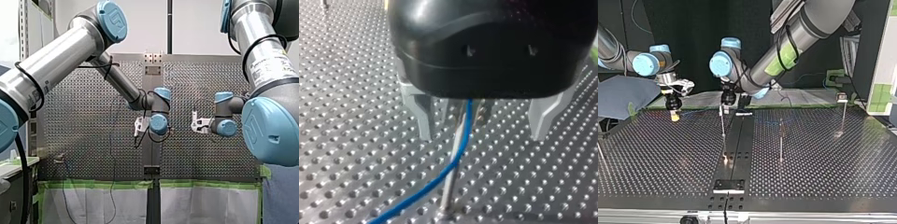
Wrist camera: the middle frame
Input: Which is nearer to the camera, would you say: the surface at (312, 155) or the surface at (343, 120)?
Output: The surface at (312, 155)
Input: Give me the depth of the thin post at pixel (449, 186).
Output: ~9.1 inches
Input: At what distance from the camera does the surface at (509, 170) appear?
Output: ~12.0 inches
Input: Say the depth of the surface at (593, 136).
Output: ~14.6 inches
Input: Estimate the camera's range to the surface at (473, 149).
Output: ~12.9 inches
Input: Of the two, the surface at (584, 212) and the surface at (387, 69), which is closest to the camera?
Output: The surface at (584, 212)
